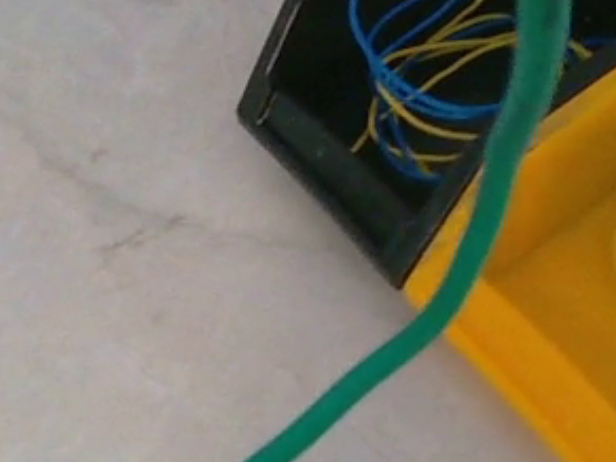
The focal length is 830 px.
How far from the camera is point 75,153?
429 millimetres

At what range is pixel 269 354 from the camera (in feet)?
1.172

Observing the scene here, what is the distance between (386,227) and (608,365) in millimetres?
105

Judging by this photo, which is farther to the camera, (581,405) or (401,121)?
(401,121)

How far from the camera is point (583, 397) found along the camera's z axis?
0.950ft

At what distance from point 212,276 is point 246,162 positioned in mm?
65

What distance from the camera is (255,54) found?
17.78 inches

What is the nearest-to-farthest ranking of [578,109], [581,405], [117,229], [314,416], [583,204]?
[581,405], [578,109], [314,416], [583,204], [117,229]

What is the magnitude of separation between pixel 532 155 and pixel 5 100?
29.5 cm

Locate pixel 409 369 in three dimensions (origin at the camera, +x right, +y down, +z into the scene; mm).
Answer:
(42, 58, 347)

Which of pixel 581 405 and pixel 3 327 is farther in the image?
pixel 3 327

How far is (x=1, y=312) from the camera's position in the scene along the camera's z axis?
1.257ft

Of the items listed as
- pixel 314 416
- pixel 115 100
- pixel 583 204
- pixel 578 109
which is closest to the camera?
pixel 578 109

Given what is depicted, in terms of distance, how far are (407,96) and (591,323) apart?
0.121m

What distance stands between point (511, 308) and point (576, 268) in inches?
2.62

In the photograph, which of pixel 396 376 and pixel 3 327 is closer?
pixel 396 376

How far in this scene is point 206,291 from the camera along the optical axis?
1.239 ft

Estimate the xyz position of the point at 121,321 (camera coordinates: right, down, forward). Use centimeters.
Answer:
(-8.5, 4.1, 37.4)

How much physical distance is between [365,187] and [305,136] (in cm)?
4.0

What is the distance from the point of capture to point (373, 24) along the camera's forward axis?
0.392m

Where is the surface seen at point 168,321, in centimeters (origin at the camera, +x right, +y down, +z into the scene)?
(-6.3, 4.1, 37.1)

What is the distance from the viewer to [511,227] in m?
0.332

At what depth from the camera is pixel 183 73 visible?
0.450 m
